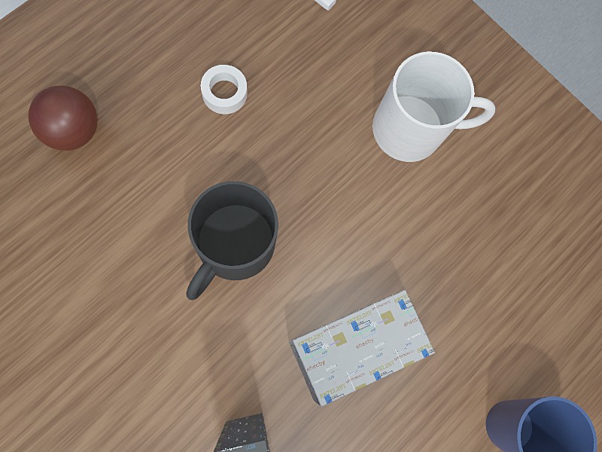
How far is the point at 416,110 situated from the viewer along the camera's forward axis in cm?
65.7

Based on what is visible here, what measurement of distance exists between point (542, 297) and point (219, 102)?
1.359 ft

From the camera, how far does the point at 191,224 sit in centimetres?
53.1

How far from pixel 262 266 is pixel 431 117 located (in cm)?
26.6

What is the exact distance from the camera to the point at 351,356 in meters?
0.526

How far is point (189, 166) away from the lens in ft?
2.051

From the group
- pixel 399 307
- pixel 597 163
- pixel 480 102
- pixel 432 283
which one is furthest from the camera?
pixel 597 163

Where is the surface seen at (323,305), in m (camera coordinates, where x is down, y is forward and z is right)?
(0.084, 0.604, 0.024)

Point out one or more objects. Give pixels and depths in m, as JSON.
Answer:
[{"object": "mug", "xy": [231, 233], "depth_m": 0.608}, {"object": "box", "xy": [361, 348], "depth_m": 0.529}, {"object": "ball", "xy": [62, 117], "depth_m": 0.560}]

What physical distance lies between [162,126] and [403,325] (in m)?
0.338

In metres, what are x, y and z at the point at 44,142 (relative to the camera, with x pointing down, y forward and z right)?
(-0.085, 0.578, -0.262)

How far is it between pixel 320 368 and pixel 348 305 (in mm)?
101

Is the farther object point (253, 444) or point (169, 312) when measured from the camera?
point (169, 312)

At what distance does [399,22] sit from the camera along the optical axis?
68.5cm

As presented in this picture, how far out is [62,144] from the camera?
0.575m

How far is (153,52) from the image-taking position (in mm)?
651

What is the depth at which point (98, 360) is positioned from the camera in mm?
573

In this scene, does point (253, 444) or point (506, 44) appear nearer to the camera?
point (253, 444)
